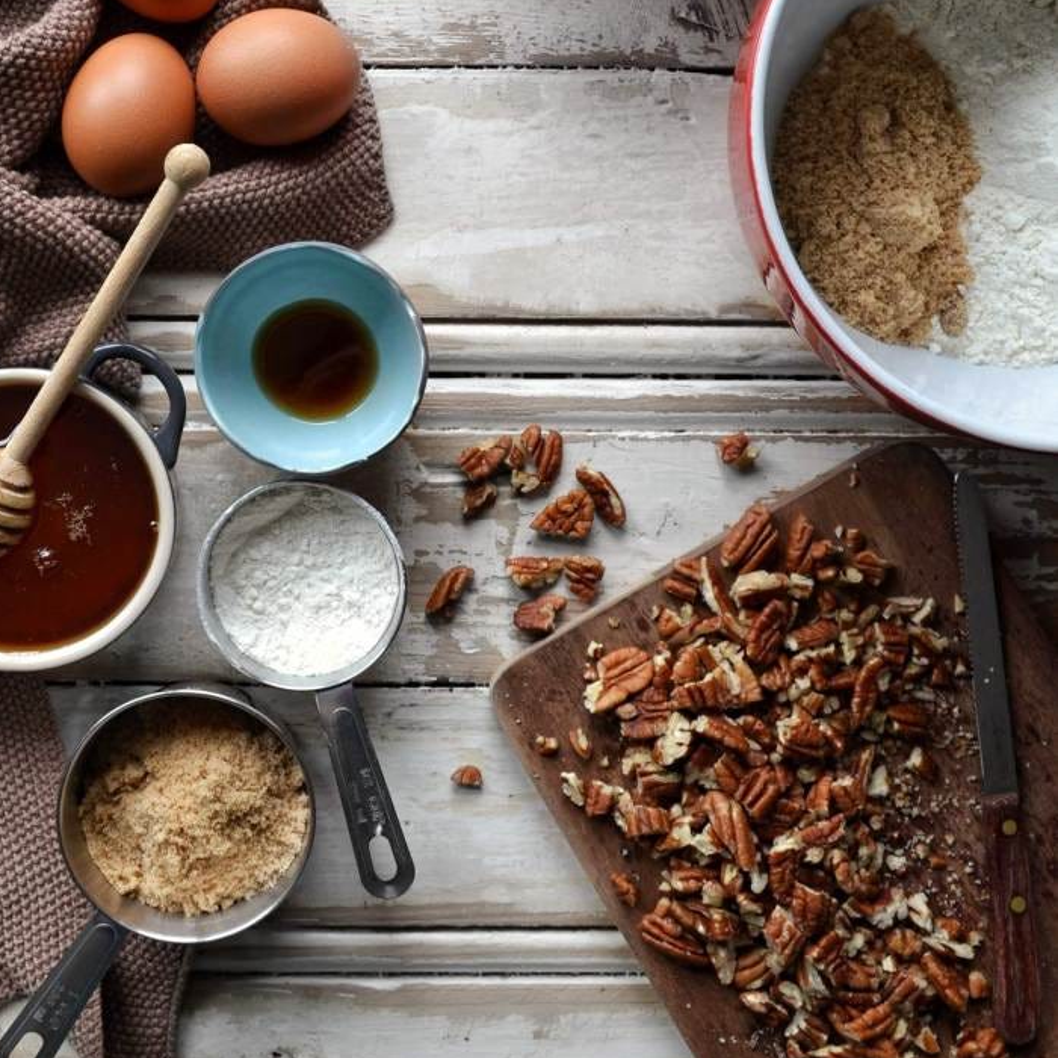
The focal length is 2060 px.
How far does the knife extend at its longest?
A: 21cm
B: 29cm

A

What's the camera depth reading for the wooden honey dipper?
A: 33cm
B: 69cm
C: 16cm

B

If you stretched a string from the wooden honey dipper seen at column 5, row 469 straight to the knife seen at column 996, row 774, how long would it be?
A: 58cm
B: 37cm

B

